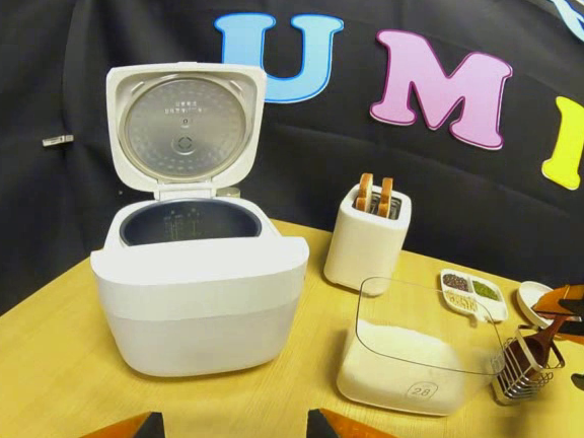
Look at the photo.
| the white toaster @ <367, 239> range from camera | 20.5in. |
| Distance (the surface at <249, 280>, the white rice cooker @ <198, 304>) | 2.1in. |
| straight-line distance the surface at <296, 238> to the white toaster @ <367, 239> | 8.5in. |
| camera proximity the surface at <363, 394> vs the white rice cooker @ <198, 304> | The white rice cooker @ <198, 304>. |
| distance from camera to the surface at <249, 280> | 11.0in. |
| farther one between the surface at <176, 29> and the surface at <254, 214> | The surface at <176, 29>. |
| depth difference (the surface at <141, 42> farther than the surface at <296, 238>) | 14.7in. |
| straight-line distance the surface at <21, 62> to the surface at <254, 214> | 34.3in. |
